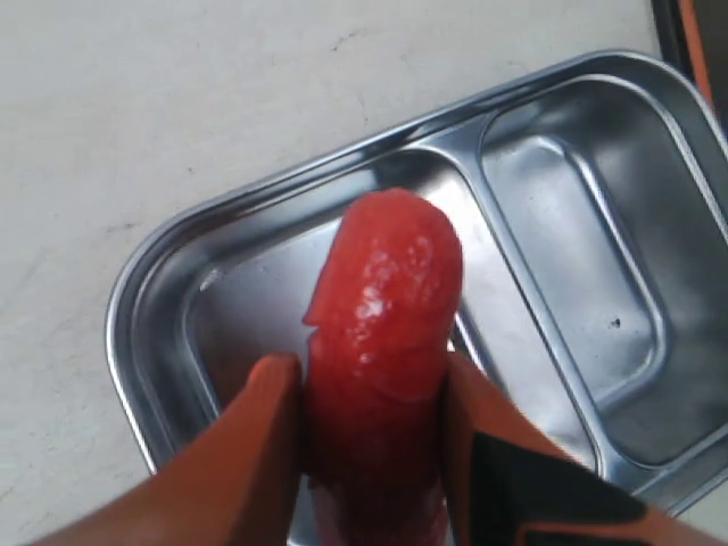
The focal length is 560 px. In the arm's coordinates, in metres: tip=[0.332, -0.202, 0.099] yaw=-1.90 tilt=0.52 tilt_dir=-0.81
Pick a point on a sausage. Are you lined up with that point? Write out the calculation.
Sausage: pixel (386, 273)
Going straight down, the gripper lands at: (298, 352)
Gap right in the image ≈ -0.006 m (measured parallel to the ground, though from here the point appears right of the landing spot)
Gap up in the image ≈ 0.024 m
Image right, in the arm's axes = (cos(yaw), sin(yaw)) = (cos(-1.90), sin(-1.90)) = (-0.323, -0.946)
Image up, in the arm's axes = (-sin(yaw), cos(yaw)) = (0.946, -0.323)
Move = gap right · image right + gap up · image up = -0.006 · (-0.323, -0.946) + 0.024 · (0.946, -0.323) = (0.025, -0.002) m
New position = tip + move = (0.332, -0.202) + (0.025, -0.002) = (0.357, -0.204) m
Distance to move = √(0.025² + (-0.002)²) = 0.025 m
Lined up (within 0.02 m)? 0.025 ≥ 0.02, so no
